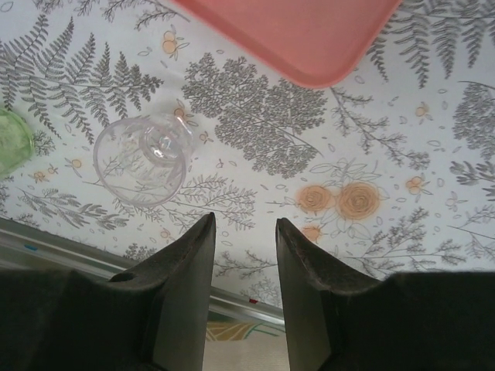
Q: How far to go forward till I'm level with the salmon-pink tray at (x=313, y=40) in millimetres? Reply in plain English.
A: To be level with the salmon-pink tray, the gripper must still advance 152 mm.
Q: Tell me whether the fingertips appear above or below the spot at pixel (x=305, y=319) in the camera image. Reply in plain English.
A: The fingertips appear above the spot at pixel (x=305, y=319) in the camera image.
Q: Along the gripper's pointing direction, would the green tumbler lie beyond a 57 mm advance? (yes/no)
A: Yes.
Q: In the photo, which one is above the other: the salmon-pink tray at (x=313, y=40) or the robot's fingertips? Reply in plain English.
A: The salmon-pink tray at (x=313, y=40) appears above the robot's fingertips in the photo.
